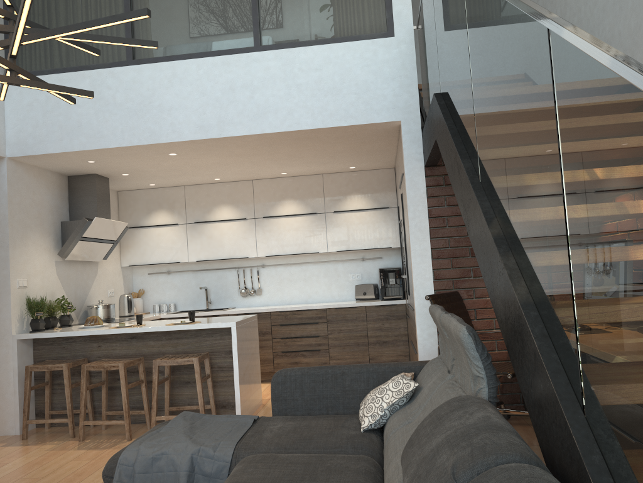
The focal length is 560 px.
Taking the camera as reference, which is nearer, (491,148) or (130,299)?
(491,148)

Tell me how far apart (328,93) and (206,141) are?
113 centimetres

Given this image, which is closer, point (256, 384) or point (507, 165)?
point (507, 165)

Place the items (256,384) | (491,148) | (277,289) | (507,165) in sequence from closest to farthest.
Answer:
(507,165) → (491,148) → (256,384) → (277,289)

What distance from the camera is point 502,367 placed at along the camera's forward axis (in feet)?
12.7

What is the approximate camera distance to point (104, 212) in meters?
5.95

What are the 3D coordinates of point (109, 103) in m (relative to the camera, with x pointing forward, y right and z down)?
(4.82, -1.84, -1.19)

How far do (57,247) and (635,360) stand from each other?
18.3ft

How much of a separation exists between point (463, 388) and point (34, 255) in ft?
14.6

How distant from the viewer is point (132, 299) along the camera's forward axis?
21.6 ft

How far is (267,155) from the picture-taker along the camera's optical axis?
548 cm

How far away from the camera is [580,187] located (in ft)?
4.01

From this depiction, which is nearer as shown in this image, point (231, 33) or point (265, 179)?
point (231, 33)

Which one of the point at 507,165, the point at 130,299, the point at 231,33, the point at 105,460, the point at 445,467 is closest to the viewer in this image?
the point at 445,467

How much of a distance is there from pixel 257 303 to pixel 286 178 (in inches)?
63.4

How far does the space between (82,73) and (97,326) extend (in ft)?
7.38

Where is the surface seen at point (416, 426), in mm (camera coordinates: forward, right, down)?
(2346, 398, 779)

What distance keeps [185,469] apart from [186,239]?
179 inches

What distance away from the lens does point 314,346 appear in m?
6.33

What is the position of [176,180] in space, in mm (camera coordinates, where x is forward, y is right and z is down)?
(6525, -1703, -710)

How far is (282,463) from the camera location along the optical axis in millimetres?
2332

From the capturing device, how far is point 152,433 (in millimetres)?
2843

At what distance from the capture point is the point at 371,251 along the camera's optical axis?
691 cm
